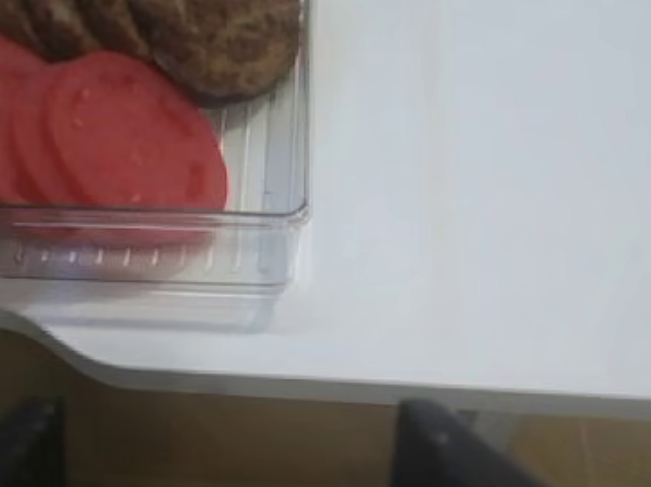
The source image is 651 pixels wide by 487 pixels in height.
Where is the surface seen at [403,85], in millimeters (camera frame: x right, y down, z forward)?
(35, -72, 412)

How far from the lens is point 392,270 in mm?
350

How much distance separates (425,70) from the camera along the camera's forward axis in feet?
1.37

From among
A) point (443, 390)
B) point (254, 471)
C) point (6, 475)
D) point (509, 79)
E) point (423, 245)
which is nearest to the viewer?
point (6, 475)

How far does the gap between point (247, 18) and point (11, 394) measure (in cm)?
98.5

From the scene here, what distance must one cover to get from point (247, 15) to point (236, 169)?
7.0 centimetres

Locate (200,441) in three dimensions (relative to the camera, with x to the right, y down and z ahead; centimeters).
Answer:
(-17.4, 27.7, 120.5)

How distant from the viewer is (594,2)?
451 millimetres

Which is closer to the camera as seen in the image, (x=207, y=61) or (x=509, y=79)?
(x=207, y=61)

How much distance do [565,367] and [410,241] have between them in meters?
0.08

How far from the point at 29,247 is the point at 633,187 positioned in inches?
9.66

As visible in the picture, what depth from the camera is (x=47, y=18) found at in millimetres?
347

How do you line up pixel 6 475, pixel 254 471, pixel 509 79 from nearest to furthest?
1. pixel 6 475
2. pixel 509 79
3. pixel 254 471

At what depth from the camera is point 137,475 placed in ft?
3.83

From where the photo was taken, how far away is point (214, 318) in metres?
0.33

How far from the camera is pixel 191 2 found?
0.37 m

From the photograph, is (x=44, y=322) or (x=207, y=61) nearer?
(x=44, y=322)

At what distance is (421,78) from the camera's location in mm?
415

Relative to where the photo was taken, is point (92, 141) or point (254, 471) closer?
point (92, 141)

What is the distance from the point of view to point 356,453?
1.21 meters

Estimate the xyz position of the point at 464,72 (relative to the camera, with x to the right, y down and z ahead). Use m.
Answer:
(0.063, -0.078, 0.418)

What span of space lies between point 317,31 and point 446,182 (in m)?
0.11

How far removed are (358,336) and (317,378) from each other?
2.4 cm
